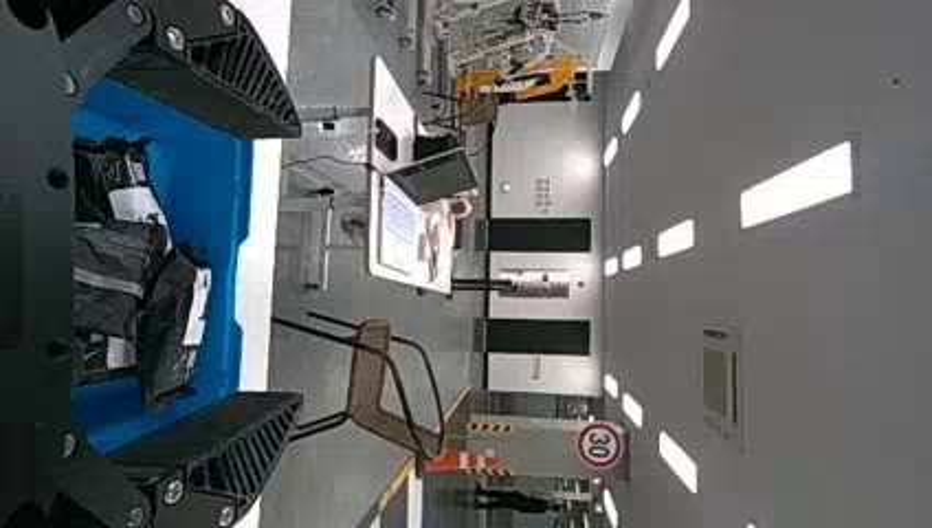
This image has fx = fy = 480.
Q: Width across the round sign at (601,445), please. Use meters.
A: Roughly 0.447 m
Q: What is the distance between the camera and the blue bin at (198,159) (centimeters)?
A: Roughly 46.2 cm
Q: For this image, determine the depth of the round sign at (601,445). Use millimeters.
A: Roughly 4655 mm
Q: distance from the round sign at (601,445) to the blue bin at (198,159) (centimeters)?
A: Roughly 484.5 cm
